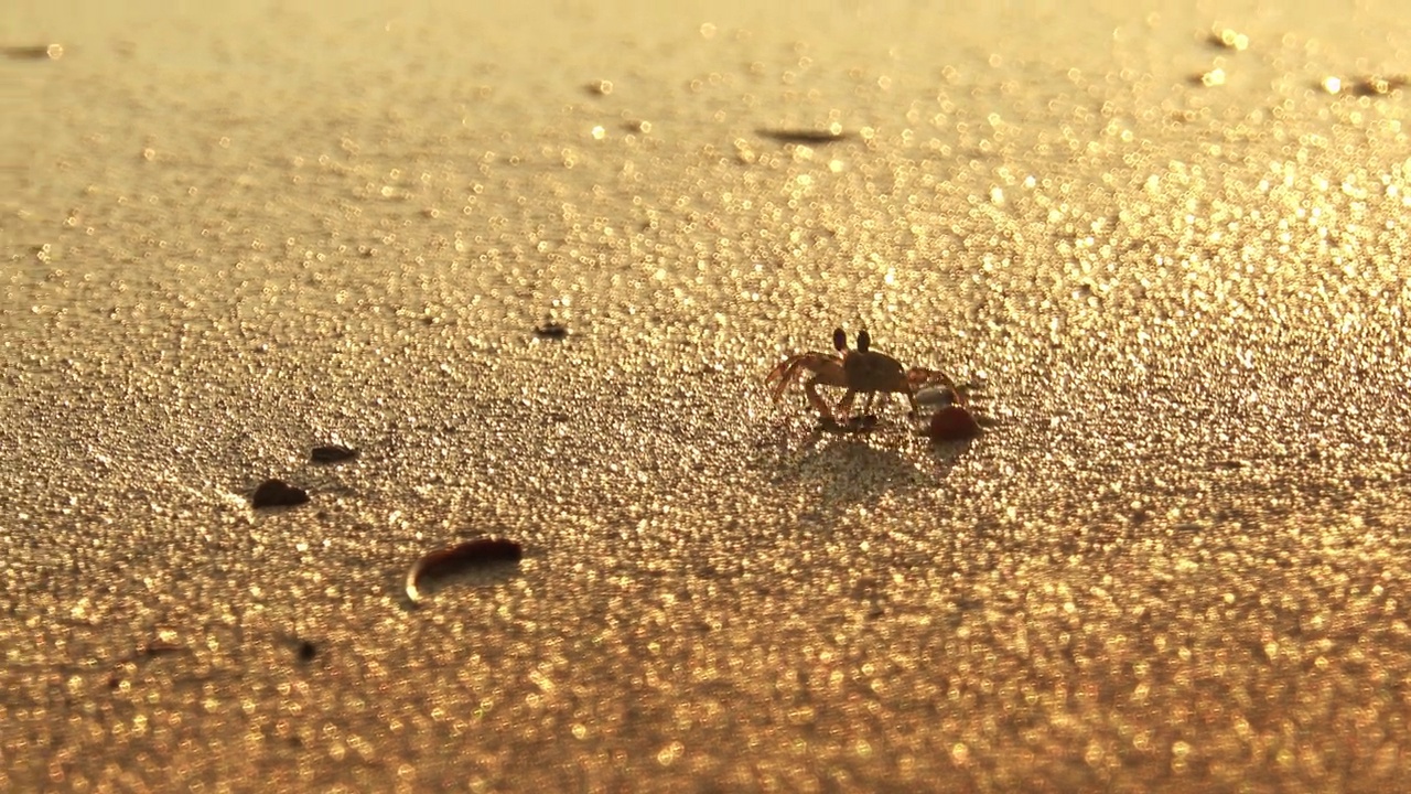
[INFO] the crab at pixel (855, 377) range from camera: 78.9 cm
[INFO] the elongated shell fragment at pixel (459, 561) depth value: 71.5 cm
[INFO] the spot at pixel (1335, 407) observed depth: 78.9 cm
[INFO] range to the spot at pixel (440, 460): 77.5 cm
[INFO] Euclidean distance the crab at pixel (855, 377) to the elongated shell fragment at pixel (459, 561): 13.4 cm
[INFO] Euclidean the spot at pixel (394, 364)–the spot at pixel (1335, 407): 26.9 cm
